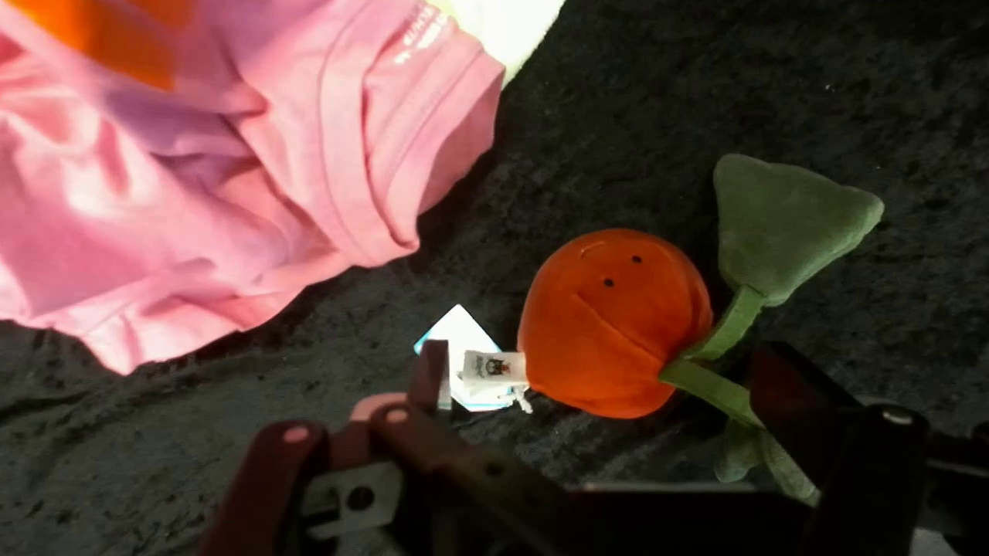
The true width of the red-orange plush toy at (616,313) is 6.2 centimeters.
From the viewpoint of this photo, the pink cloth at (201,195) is 17.2 centimeters away.
